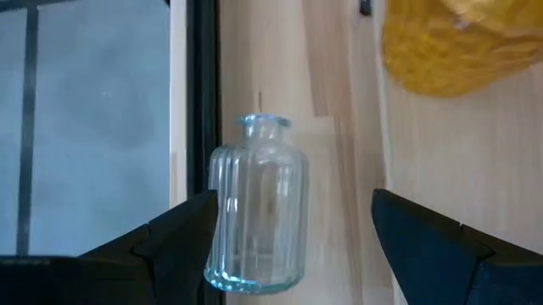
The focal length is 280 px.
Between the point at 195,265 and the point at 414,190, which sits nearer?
the point at 195,265

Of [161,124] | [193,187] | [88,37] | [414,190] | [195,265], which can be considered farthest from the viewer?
[88,37]

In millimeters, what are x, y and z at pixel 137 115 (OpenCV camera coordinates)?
(-601, -173, 1207)

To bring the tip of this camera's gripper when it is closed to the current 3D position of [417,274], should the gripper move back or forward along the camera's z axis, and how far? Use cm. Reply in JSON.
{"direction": "back", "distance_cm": 3.1}

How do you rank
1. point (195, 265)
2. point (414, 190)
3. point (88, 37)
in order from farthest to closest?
point (88, 37) → point (414, 190) → point (195, 265)

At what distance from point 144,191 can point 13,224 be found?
71.4 cm

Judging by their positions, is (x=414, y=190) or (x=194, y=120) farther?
(x=194, y=120)

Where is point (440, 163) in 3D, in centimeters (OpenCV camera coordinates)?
(8.7, 0.4, 14.2)

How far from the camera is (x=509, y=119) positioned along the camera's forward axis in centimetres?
13.4

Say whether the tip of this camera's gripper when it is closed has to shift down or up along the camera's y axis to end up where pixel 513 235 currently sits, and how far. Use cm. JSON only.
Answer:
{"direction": "down", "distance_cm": 2.0}

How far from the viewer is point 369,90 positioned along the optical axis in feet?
0.61

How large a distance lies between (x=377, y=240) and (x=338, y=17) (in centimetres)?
15.5

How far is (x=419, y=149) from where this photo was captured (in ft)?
0.48

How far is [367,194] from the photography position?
7.03 inches

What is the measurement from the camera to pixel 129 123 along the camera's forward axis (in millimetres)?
1212

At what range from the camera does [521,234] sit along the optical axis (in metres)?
0.13

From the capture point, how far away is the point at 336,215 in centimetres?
18.4

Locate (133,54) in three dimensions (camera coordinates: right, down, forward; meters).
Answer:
(-0.636, -0.457, 1.242)

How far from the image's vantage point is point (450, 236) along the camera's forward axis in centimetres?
6.7

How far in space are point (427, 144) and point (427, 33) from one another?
2.52 inches

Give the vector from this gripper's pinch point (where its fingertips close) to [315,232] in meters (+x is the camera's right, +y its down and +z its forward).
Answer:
(0.018, 0.034, 0.077)

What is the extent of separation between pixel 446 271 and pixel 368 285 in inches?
4.76

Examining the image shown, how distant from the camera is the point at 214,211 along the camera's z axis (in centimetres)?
10.2

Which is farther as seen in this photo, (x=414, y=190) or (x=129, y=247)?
(x=414, y=190)

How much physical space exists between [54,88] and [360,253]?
1.64 meters

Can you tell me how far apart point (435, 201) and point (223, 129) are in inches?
5.71

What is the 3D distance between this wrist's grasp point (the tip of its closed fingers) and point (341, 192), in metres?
0.08
